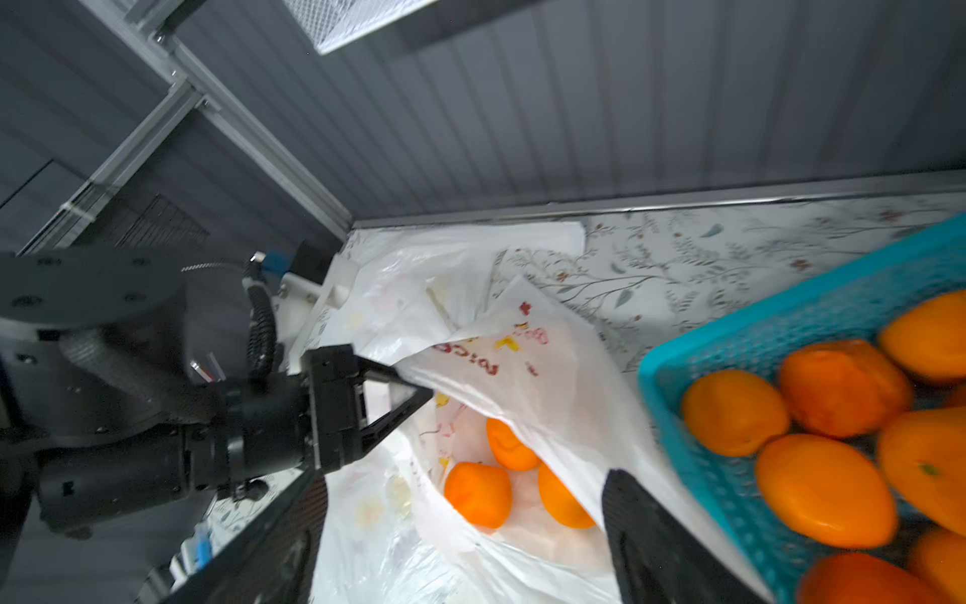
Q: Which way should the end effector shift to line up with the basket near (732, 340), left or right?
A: Going by the photo, right.
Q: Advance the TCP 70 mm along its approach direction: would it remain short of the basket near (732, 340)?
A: Yes.
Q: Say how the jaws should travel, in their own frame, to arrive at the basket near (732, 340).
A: Shift 223 mm to the right, 71 mm down and 181 mm forward.
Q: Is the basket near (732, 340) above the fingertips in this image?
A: Yes.
